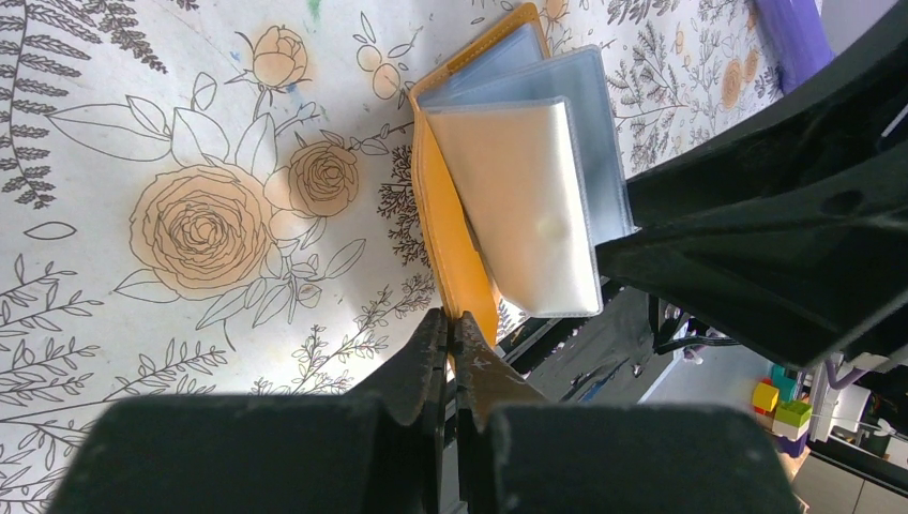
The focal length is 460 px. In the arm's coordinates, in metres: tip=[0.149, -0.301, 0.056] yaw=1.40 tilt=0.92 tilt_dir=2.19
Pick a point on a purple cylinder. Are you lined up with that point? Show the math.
Purple cylinder: at (802, 45)
Where the gripper would land if lowered straight down: (370, 285)
Gap right in the picture: about 0.404 m
Gap up in the picture: about 0.131 m
Picture right, in the arm's axes = (cos(yaw), sin(yaw)) = (cos(1.40), sin(1.40)) = (0.170, 0.985)
Picture up, in the arm's axes = (-sin(yaw), cos(yaw)) = (-0.985, 0.170)
Move = gap right * picture right + gap up * picture up = 0.404 * (0.170, 0.985) + 0.131 * (-0.985, 0.170) = (-0.060, 0.420) m
Goal = tip + move = (0.149, -0.301) + (-0.060, 0.420) = (0.089, 0.119) m
Distance to move = sqrt((-0.060)^2 + 0.420^2) = 0.424 m
Lined up (within 0.02 m)? 0.424 >= 0.02, so no
